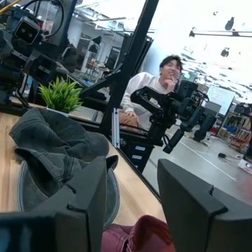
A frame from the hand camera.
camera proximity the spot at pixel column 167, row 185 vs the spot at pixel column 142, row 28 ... spot at pixel column 167, row 185
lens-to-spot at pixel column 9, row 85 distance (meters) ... 0.62
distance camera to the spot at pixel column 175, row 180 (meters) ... 0.08
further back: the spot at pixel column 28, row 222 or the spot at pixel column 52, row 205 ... spot at pixel column 52, row 205
